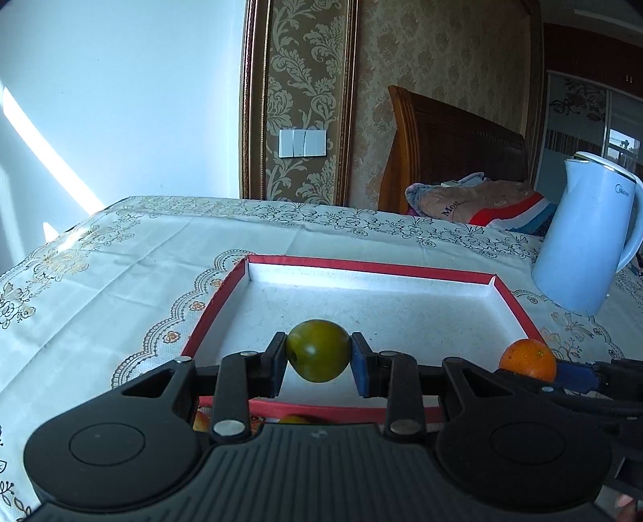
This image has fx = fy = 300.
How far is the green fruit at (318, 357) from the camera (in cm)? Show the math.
True span ~ 3.1 cm
Opposite edges: (318, 319), (318, 382)
Span in pixels = 382 - 319 = 63 px
Distance = focal length * true span / span in pixels = 300 * 3.1 / 63 = 14.8 cm
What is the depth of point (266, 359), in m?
0.111
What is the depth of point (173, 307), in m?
0.305
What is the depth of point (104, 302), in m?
0.296
